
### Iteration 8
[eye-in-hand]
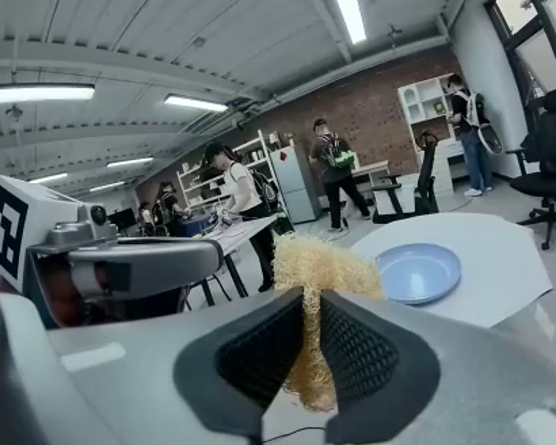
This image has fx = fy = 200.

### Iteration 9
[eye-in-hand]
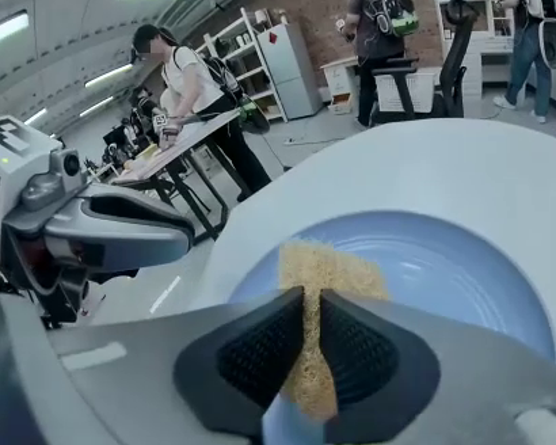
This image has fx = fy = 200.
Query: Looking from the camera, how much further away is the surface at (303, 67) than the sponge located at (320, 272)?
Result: Looks like 2.41 m.
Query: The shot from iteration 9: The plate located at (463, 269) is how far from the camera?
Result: 0.12 m, roughly.
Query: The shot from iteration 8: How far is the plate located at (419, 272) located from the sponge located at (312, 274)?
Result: Somewhere around 0.49 m.
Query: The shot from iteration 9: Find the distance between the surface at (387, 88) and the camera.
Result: Its depth is about 0.87 m.
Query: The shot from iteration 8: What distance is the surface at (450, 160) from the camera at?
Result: Its depth is about 2.49 m.
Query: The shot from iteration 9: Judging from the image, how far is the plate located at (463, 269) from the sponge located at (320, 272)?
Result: They're about 0.12 m apart.
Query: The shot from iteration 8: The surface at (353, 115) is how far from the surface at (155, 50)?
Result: It's about 3.17 m.
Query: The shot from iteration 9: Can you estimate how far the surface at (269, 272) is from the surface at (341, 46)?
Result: That's roughly 3.46 m.
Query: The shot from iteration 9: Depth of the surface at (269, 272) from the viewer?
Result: Maybe 0.20 m.
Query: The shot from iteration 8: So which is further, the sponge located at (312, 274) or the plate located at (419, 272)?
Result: The plate is the more distant one.
